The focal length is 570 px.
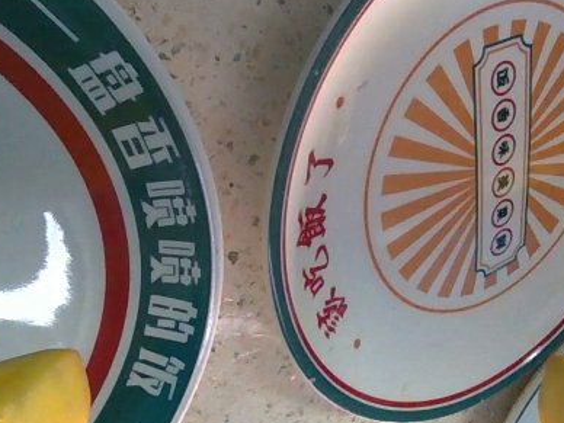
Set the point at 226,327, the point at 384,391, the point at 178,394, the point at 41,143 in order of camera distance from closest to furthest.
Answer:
the point at 41,143 → the point at 178,394 → the point at 226,327 → the point at 384,391

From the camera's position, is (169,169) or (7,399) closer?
(7,399)

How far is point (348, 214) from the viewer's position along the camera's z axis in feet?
0.55

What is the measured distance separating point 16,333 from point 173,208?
46 millimetres

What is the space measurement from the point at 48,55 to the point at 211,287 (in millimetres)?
61

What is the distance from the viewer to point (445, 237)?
194mm

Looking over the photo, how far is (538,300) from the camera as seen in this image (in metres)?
0.23

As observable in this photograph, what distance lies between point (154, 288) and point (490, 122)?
4.66 inches

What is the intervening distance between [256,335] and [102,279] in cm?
5.9

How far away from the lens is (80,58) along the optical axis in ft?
0.35

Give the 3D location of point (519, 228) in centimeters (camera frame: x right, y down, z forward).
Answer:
(9.0, 0.7, 21.2)

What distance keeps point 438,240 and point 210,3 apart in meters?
0.11

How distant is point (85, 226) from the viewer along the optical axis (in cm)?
12.7

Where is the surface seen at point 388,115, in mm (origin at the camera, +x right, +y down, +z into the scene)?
(31, -28, 161)

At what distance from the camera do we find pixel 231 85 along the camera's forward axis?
140 mm

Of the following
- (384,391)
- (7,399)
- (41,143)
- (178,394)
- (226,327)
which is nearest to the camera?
(7,399)

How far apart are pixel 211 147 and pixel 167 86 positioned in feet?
0.11

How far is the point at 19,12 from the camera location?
0.10m

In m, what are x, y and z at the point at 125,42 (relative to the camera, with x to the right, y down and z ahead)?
(-0.029, -0.031, 0.105)

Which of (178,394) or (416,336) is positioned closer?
(178,394)

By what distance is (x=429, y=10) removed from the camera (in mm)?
151

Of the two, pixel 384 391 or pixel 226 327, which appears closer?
pixel 226 327

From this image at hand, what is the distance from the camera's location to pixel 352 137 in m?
0.16
